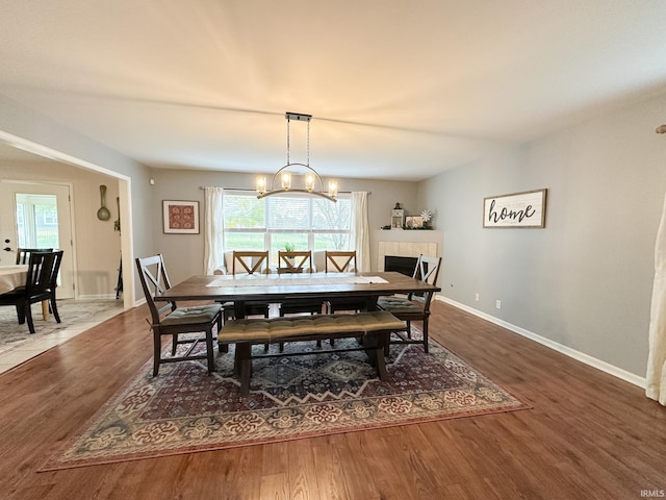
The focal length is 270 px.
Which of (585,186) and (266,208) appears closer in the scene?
(585,186)

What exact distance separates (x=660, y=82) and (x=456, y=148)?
1.83 m

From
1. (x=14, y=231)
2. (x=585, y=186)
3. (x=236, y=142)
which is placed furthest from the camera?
(x=14, y=231)

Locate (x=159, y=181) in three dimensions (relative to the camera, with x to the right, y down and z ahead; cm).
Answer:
(-320, -126, 500)

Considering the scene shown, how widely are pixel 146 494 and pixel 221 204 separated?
453 centimetres

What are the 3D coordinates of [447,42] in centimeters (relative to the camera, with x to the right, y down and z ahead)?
(68, -123, 161)

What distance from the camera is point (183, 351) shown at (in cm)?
285

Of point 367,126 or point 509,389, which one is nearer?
point 509,389

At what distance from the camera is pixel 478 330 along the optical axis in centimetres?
350

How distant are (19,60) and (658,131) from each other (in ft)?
14.9

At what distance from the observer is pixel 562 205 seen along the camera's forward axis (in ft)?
9.57

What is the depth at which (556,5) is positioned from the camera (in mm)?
1332

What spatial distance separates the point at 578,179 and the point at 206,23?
3482mm

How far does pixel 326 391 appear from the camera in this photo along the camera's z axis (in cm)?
214

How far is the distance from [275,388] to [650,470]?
2278 millimetres

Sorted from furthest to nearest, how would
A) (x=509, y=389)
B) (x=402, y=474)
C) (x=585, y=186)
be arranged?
(x=585, y=186) > (x=509, y=389) > (x=402, y=474)

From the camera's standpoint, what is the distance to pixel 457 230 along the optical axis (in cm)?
466

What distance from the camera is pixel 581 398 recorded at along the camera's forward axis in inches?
81.3

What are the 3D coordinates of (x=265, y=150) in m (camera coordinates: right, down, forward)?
(-0.94, -1.39, 3.79)

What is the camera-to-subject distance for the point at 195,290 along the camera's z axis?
2.30m

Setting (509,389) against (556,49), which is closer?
(556,49)

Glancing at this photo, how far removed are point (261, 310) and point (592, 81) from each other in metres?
3.43

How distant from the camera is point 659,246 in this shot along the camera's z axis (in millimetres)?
2031
